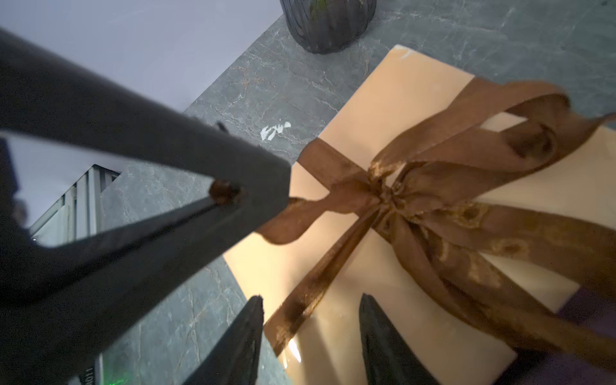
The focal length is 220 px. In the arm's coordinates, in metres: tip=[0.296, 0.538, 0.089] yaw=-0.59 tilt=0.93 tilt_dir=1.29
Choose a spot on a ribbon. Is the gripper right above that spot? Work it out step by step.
Ribbon: pixel (300, 299)
Where the gripper would land: (316, 308)
Offset right in the picture ≈ -0.008 m
Offset up in the picture ≈ 0.003 m
Picture right, in the arm's axes = (cos(yaw), sin(yaw)) = (cos(-0.59), sin(-0.59)) = (0.831, -0.556)
Picture up, in the arm's axes = (-sin(yaw), cos(yaw)) = (0.556, 0.831)
Move = offset right · picture right + offset up · picture up = -0.008 · (0.831, -0.556) + 0.003 · (0.556, 0.831) = (-0.005, 0.007) m
Target = tip + move = (0.296, 0.538) + (-0.005, 0.007) = (0.291, 0.545) m
Distance to move = √((-0.005)² + 0.007²) = 0.009 m
Lined up (within 0.02 m)? 0.009 < 0.02, so yes
